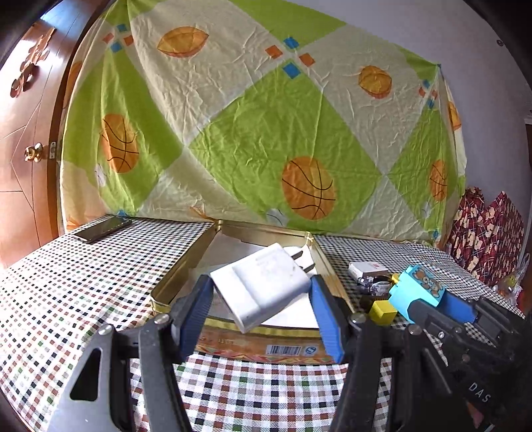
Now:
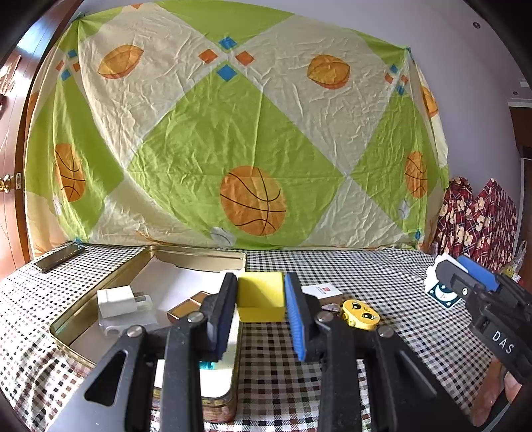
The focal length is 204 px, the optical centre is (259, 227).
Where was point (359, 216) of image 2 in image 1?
[391, 211]
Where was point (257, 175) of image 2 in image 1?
[314, 166]
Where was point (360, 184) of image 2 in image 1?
[394, 183]
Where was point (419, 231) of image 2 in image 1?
[437, 231]
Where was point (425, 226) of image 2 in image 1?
[442, 227]
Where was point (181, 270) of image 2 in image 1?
[248, 245]
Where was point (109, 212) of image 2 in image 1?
[163, 187]
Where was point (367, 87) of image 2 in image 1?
[404, 99]
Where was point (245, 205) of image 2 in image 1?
[302, 191]
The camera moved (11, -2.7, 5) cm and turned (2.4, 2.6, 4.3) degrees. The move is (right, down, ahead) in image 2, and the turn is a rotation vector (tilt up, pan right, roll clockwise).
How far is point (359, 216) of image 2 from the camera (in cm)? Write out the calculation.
In image 1: (391, 211)
Lens distortion: too large to triangulate
Depth: about 51.2 cm
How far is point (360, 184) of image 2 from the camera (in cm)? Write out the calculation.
In image 1: (394, 183)
Lens distortion: too large to triangulate
Depth: about 48.9 cm
